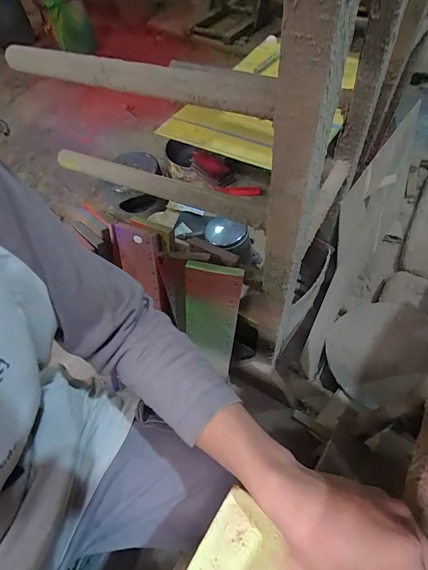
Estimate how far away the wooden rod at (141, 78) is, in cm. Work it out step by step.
Endpoints: (6, 48), (274, 98)
Actual size ≈ 29.7 cm
Apparent size = √((274 − 6)² + (98 − 48)²) = 273 px
Focal length ≈ 330 px
Depth = focal length × actual size / apparent size = 330 × 29.7 / 273 = 35.9 cm
